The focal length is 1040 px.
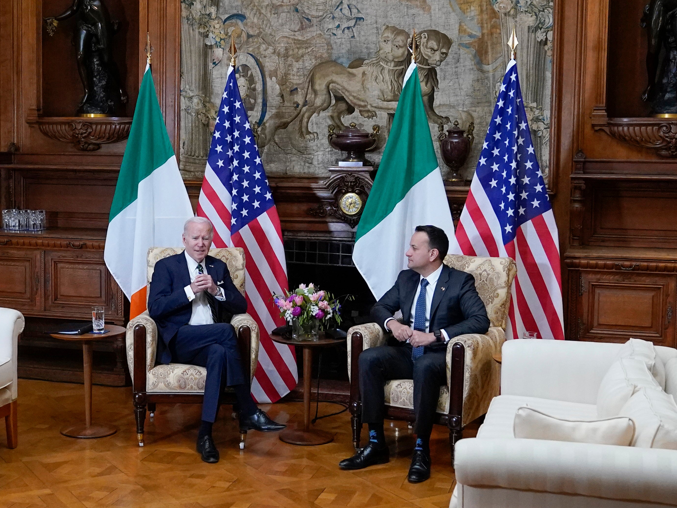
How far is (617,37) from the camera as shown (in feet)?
24.1

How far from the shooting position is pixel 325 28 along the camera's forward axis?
7375 millimetres

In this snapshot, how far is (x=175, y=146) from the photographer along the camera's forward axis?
7490mm

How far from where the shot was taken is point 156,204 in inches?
270

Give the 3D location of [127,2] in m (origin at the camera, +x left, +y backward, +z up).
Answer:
(1.64, -7.94, 1.96)

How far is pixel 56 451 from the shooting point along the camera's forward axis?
5586 mm

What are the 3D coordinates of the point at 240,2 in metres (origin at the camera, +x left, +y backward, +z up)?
(0.71, -7.44, 1.82)

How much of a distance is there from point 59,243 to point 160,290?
1.61 meters

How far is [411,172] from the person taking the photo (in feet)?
21.6

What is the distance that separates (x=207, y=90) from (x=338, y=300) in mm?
1807

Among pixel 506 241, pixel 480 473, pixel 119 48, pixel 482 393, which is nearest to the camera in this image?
pixel 480 473

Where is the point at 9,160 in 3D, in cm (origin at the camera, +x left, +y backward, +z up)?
(252, -778, 72)

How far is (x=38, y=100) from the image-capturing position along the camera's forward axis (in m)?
7.76

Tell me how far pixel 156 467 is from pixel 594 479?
2802 mm

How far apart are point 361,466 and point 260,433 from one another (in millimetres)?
871

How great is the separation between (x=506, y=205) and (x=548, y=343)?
1.74 metres

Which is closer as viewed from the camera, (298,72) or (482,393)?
(482,393)

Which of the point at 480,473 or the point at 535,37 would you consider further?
the point at 535,37

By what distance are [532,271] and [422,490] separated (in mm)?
1913

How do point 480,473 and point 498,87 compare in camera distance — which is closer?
point 480,473

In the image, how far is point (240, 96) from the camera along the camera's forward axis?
274 inches

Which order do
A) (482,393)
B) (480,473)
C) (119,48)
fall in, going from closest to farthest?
1. (480,473)
2. (482,393)
3. (119,48)

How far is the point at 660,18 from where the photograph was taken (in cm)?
698
